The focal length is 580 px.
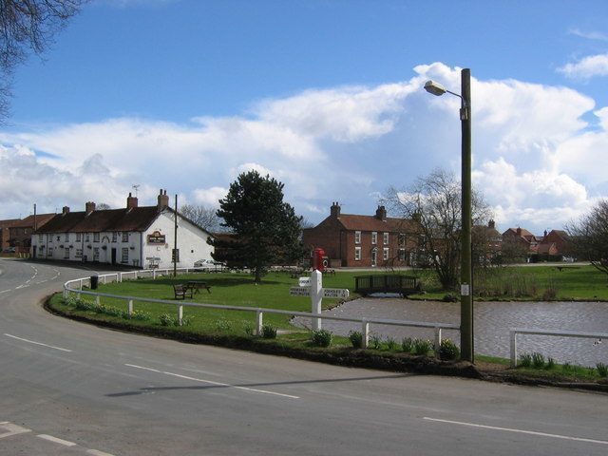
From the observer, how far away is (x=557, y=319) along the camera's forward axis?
27828mm

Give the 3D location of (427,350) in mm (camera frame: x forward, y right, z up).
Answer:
(13312, 2854, -2810)

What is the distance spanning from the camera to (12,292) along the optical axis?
121ft

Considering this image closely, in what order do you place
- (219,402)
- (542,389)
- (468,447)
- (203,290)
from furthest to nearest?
(203,290)
(542,389)
(219,402)
(468,447)

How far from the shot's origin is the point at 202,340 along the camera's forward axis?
17.4 metres

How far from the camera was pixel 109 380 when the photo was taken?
35.1 feet

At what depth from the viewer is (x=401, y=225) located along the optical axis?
50312mm

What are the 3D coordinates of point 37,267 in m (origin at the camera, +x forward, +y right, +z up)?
(67.19, -30.96, -4.58)

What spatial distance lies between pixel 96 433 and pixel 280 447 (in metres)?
2.35

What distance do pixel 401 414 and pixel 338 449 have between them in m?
2.18

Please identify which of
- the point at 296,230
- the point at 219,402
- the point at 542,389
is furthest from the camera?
the point at 296,230

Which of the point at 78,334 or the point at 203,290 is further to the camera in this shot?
the point at 203,290

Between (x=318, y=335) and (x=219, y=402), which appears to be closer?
(x=219, y=402)

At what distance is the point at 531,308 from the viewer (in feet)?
112

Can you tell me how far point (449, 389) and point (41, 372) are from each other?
311 inches

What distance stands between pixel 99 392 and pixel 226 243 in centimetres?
4167

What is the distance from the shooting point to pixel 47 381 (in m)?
10.5

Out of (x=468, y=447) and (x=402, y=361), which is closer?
(x=468, y=447)

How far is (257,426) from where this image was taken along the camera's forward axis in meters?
7.57

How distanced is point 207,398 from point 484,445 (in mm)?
4469

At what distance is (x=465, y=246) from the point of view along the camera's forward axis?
12766 mm

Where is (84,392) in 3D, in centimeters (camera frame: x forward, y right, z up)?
(959, -365, -273)

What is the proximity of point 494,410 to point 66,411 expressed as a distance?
249 inches
